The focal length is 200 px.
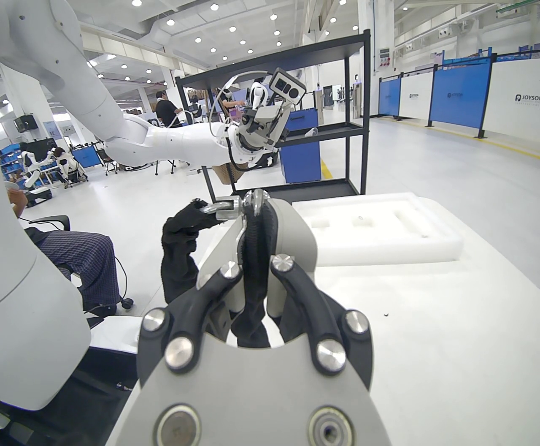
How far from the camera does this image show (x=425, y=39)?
12.829 ft

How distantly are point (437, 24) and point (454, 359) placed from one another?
21.721 feet

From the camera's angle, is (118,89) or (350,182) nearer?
(350,182)

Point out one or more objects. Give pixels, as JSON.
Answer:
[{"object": "black metal shelf rack", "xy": [357, 105]}]

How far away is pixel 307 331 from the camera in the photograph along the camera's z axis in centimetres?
6.5

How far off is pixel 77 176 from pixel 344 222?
5.337 meters

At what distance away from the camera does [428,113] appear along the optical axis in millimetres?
3173

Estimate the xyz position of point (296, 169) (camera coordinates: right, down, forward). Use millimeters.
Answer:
(412, -517, 2188)

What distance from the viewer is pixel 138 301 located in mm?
1269

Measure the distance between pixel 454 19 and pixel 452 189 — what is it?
14.559 ft

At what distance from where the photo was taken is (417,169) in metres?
2.148

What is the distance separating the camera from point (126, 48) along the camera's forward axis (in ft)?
15.360

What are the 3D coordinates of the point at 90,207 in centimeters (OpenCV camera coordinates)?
(-234.8, -14.8, 281.7)

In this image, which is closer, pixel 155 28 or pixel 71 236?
pixel 71 236

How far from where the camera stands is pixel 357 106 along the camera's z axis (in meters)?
4.044

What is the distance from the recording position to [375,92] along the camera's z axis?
4162mm

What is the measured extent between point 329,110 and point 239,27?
347.5cm

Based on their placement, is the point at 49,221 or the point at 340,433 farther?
the point at 49,221
